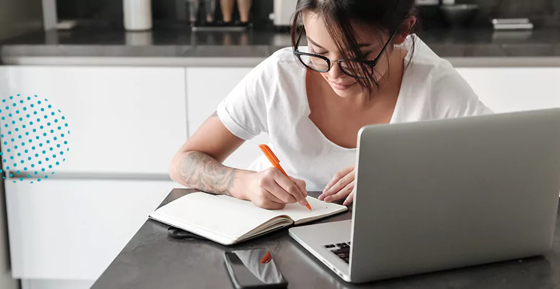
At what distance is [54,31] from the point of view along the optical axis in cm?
242

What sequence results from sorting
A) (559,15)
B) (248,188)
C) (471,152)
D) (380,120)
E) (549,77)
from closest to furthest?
1. (471,152)
2. (248,188)
3. (380,120)
4. (549,77)
5. (559,15)

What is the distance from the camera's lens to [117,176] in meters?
2.17

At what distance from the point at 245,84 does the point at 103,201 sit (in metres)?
0.97

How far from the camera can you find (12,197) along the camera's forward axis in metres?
2.15

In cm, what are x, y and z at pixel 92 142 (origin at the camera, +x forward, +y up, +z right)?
(211, 1, -64)

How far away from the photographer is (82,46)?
6.64ft

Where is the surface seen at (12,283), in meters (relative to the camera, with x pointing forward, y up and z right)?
(2.27, -0.51, -0.99)

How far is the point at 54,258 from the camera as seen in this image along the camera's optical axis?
221 cm

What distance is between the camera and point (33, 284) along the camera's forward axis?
2291mm

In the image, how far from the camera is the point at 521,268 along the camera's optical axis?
2.92 ft

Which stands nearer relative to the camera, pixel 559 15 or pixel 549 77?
pixel 549 77

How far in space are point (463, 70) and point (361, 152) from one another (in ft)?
4.58

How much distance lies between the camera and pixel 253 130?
4.73ft

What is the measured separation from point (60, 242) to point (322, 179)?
1207 millimetres

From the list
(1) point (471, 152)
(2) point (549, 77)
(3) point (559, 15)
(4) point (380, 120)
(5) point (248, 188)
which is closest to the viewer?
(1) point (471, 152)

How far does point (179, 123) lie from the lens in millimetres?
2080

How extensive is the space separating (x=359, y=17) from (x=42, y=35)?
1579mm

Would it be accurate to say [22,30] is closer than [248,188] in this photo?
No

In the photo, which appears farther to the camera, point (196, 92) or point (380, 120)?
point (196, 92)

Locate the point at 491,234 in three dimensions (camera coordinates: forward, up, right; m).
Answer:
(0.88, -0.13, 0.30)

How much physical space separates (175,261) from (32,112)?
1.39m

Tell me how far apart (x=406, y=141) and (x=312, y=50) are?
0.46 metres
